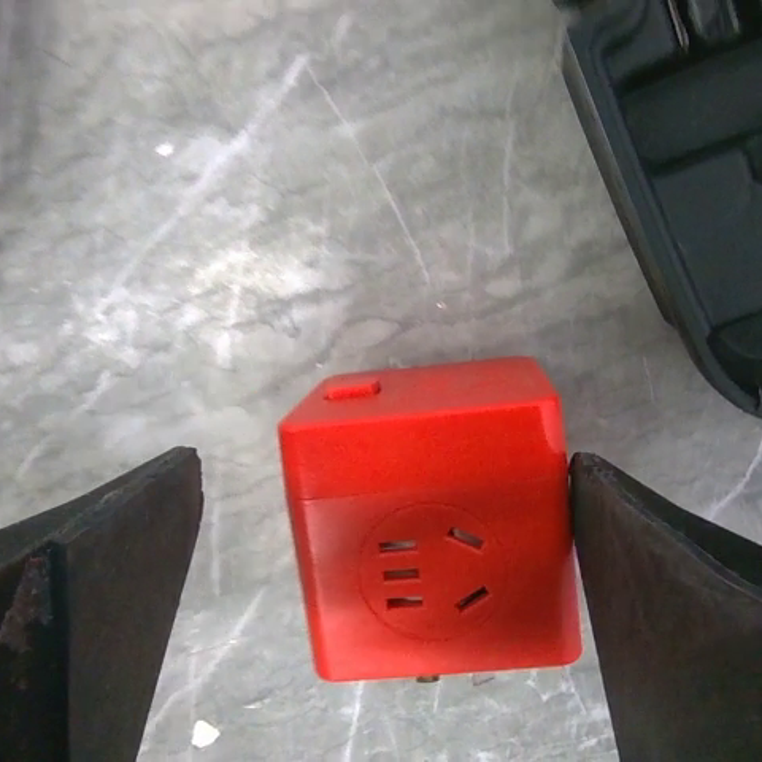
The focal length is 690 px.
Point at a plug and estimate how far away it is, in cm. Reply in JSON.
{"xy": [423, 448], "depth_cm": 14.0}
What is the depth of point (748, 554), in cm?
8.8
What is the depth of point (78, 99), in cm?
19.0
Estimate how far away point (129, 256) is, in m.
0.197
